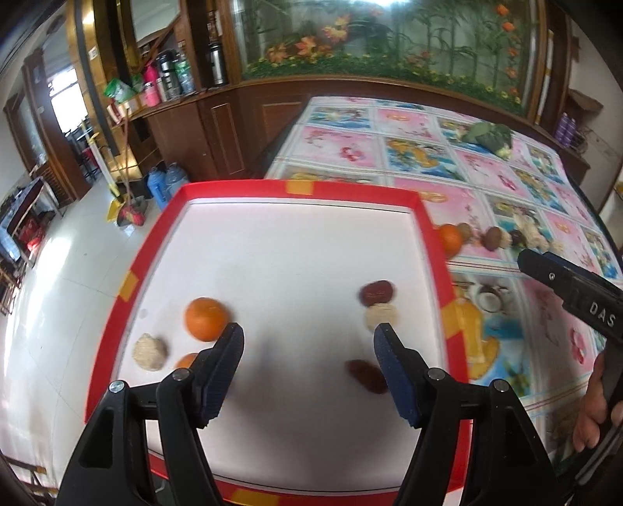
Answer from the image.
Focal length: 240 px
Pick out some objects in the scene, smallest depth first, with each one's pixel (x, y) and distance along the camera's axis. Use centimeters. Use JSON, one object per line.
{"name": "orange fruit", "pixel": [185, 362], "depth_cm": 12.8}
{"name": "beige round nut", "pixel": [150, 353], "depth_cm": 13.1}
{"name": "orange fruit", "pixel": [206, 319], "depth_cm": 14.0}
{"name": "beige round nut", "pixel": [375, 314], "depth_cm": 15.7}
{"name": "orange fruit", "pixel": [451, 236], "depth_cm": 18.9}
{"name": "white board with red border", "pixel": [289, 262], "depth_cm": 20.0}
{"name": "beige round nut", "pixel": [506, 241], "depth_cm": 20.3}
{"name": "beige round nut", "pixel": [466, 231], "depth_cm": 20.7}
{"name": "pink bottle", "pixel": [152, 96], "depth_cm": 100.2}
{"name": "blue plastic bottle", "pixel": [175, 177], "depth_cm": 123.7}
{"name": "blue plastic bottle", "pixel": [156, 184], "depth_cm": 125.6}
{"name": "broom", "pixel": [127, 212], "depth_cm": 142.9}

